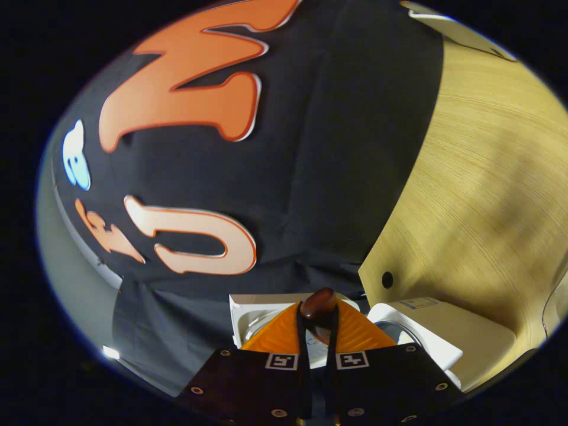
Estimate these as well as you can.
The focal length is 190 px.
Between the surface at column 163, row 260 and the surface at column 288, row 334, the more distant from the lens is the surface at column 163, row 260.
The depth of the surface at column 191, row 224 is 35.1 centimetres.
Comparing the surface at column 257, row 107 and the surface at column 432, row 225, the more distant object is the surface at column 432, row 225.
